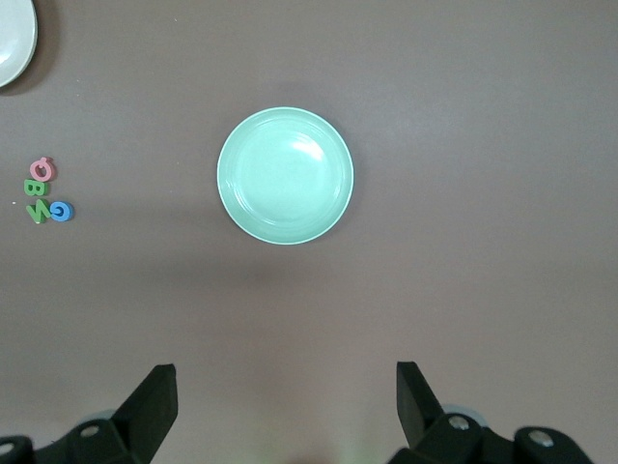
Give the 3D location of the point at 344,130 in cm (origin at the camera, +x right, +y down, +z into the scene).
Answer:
(4.9, -15.3, 55.1)

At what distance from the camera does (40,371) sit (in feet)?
2.098

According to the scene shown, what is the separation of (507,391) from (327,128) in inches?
20.63

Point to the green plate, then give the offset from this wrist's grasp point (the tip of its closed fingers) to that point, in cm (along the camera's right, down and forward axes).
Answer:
(286, 176), offset (-2.6, -14.5, 39.9)

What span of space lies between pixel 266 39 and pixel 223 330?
45.2cm

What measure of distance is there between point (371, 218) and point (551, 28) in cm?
36.4

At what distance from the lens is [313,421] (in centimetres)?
64.4

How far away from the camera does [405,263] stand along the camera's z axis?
1.924ft

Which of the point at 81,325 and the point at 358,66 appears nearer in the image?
the point at 358,66

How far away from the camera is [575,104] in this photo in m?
0.535

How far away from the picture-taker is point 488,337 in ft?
1.989

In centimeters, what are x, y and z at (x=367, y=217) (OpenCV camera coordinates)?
(8.6, -2.5, 57.5)

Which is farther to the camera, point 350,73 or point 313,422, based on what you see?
point 313,422

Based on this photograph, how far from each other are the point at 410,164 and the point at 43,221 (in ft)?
1.909

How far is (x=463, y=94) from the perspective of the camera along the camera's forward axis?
53.7 centimetres

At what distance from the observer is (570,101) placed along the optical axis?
0.534 metres

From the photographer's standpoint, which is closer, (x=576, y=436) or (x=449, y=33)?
(x=449, y=33)

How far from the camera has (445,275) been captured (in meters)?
0.588
